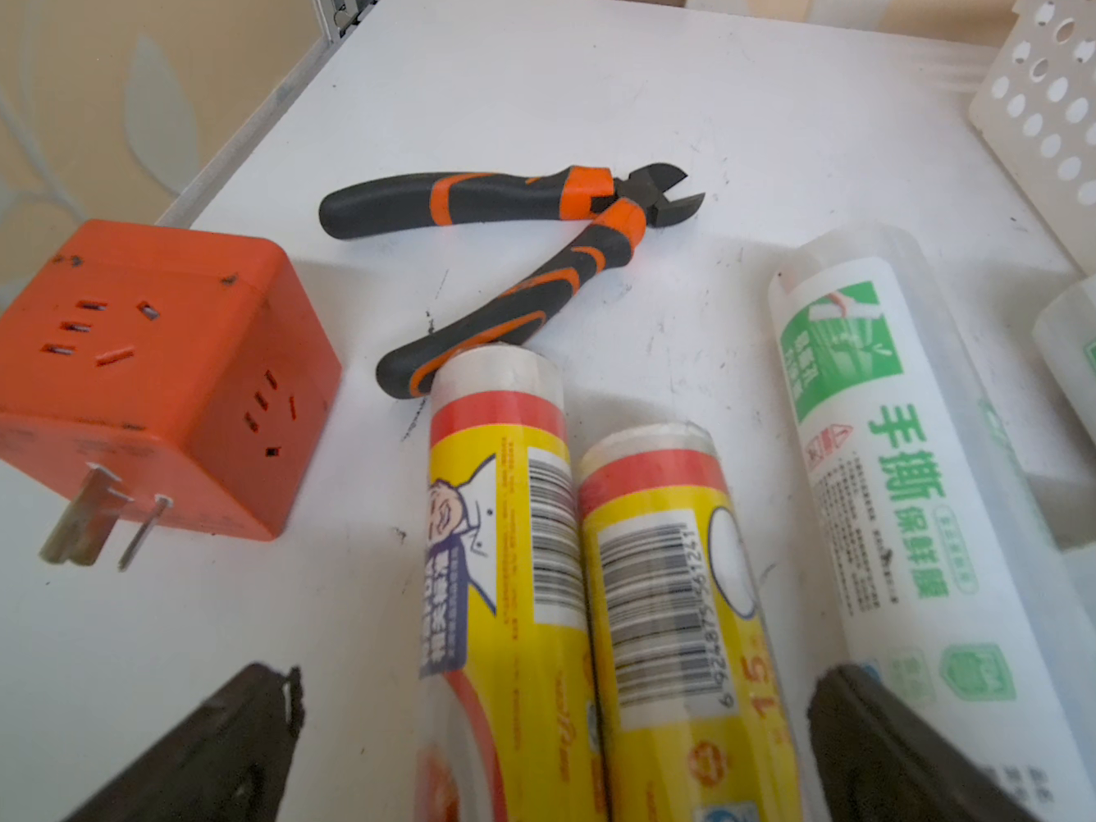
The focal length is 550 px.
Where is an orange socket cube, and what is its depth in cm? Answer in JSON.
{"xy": [134, 384], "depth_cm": 12.2}
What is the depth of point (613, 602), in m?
0.126
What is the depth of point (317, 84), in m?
0.298
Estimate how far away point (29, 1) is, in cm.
22.4
